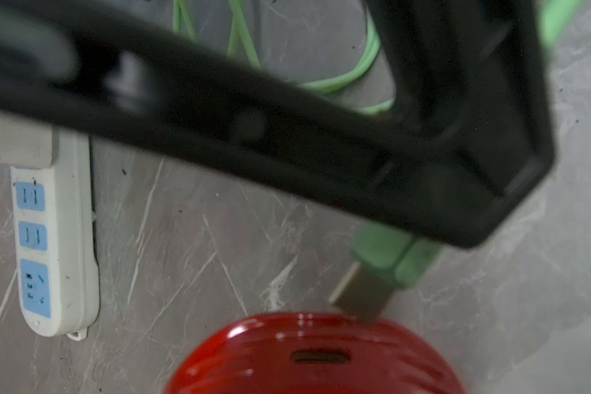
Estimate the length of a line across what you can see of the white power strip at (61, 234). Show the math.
Actual size ≈ 5.0 cm
Edge pixels: (16, 238), (92, 232)
Size in pixels = √((92 - 16)² + (238 - 232)²) = 76 px
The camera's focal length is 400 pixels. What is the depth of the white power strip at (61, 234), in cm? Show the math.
Depth = focal length · actual size / size in pixels = 400 · 5.0 / 76 = 26.3 cm
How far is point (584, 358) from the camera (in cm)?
14.6
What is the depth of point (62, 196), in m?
0.250
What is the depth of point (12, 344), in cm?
35.1
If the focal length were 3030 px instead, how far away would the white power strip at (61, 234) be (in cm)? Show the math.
Depth = focal length · actual size / size in pixels = 3030 · 5.0 / 76 = 199.3 cm
